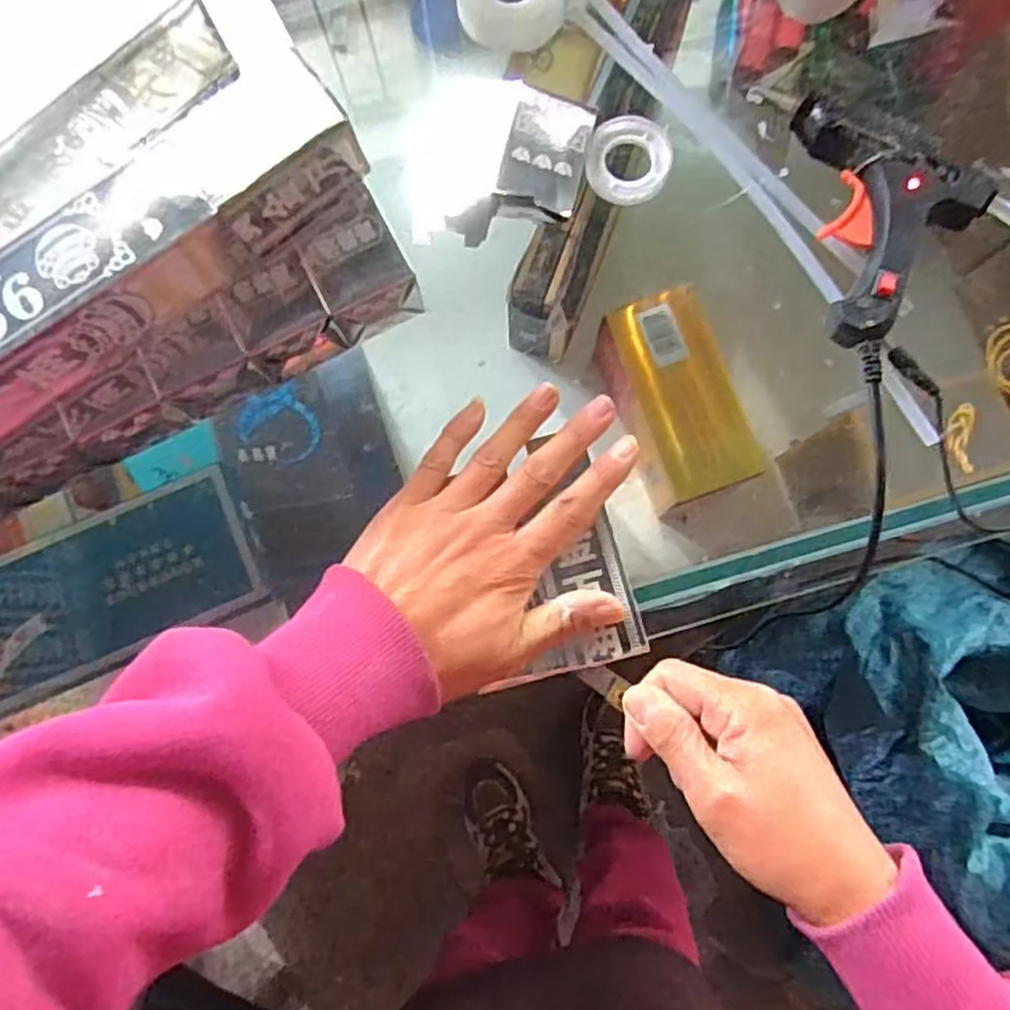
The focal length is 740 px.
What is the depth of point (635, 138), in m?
0.37
